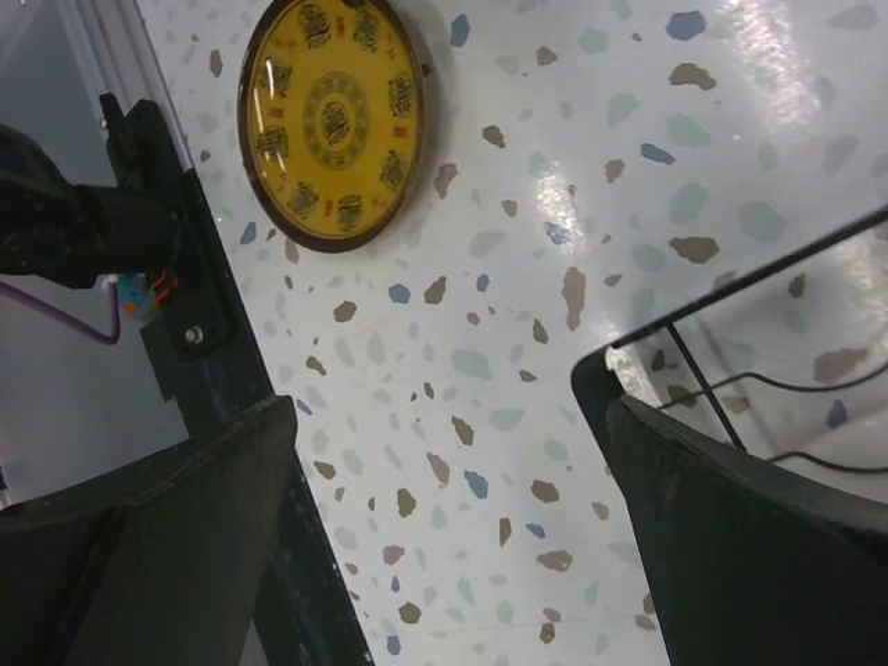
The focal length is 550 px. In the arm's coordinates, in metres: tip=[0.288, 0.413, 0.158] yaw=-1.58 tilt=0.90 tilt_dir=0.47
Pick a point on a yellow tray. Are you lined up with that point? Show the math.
Yellow tray: pixel (330, 111)
Spot straight below the gripper: (595, 350)
Error right in the image ~ -0.161 m
Error up in the image ~ 0.137 m
Image right, in the arm's axes = (cos(yaw), sin(yaw)) = (cos(-1.58), sin(-1.58)) = (-0.009, -1.000)
Image up, in the arm's axes = (-sin(yaw), cos(yaw)) = (1.000, -0.009)
Move = error right * image right + error up * image up = -0.161 * (-0.009, -1.000) + 0.137 * (1.000, -0.009) = (0.138, 0.160) m
Target = tip + move = (0.288, 0.413) + (0.138, 0.160) = (0.426, 0.573) m
Distance to move = sqrt(0.138**2 + 0.160**2) = 0.211 m
Lined up (within 0.02 m)? 0.211 >= 0.02, so no
